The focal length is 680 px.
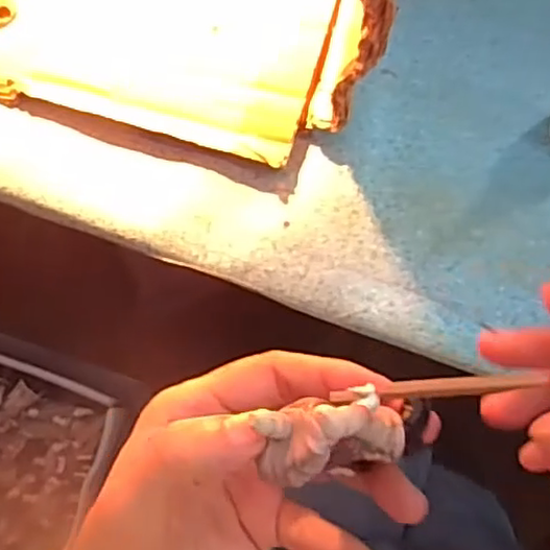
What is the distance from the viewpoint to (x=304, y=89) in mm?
333

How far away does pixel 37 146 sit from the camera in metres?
0.343

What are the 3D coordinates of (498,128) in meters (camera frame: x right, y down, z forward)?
(0.114, -0.075, 0.347)

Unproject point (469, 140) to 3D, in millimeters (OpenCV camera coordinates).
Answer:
(99, -69, 346)

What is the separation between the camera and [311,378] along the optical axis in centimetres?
22.1

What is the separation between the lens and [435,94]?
349mm

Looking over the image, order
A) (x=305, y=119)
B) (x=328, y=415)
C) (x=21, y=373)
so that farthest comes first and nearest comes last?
(x=21, y=373)
(x=305, y=119)
(x=328, y=415)

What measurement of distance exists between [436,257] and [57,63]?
0.213m

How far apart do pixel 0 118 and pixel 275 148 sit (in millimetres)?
143

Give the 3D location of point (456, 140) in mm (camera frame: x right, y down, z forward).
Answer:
(92, -68, 346)

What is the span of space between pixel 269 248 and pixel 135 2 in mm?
143

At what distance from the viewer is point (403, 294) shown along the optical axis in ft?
1.099

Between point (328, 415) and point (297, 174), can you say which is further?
point (297, 174)

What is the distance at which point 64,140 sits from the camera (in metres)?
0.344

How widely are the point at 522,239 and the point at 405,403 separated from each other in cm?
15.9

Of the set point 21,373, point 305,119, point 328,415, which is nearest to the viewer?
point 328,415

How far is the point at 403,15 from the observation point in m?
0.351

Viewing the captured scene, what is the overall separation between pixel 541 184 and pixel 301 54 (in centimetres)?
13.7

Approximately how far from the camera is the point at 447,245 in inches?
13.35

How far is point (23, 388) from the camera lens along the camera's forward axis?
1.913 feet

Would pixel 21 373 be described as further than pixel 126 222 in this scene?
Yes

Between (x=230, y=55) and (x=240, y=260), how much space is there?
10.2 cm

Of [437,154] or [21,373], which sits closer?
[437,154]
